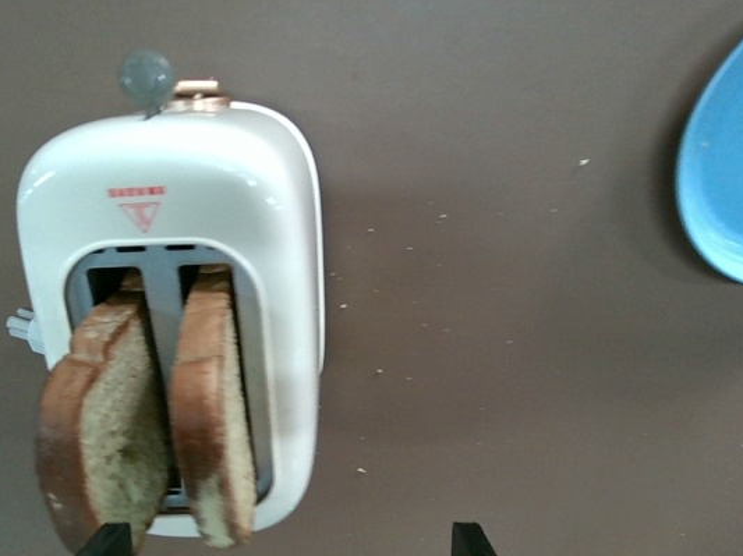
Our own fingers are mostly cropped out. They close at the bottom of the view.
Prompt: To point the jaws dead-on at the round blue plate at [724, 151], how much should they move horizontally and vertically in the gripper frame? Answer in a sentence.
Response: To center the round blue plate at [724, 151] on the tool axis, the gripper moves 28.1 cm to the right and 16.5 cm up.

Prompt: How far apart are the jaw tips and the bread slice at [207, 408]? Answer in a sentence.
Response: The gap from the gripper tips to the bread slice at [207, 408] is around 5.7 cm.

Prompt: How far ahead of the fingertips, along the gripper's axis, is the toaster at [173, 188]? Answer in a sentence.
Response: For the fingertips to be even with the toaster at [173, 188], the arm must advance 6.9 cm.

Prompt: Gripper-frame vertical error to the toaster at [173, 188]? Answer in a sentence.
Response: For the arm to point straight at the toaster at [173, 188], its up/down shift in the gripper's own frame is 11.4 cm up.

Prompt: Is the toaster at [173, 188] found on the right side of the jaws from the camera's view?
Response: no

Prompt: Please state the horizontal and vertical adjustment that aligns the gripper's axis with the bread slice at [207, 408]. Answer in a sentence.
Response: To center the bread slice at [207, 408] on the tool axis, the gripper moves 3.4 cm to the left and 3.0 cm up.

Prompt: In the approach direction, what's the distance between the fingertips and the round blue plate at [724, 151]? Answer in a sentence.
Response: The axial distance from the jaws to the round blue plate at [724, 151] is 21.8 cm.

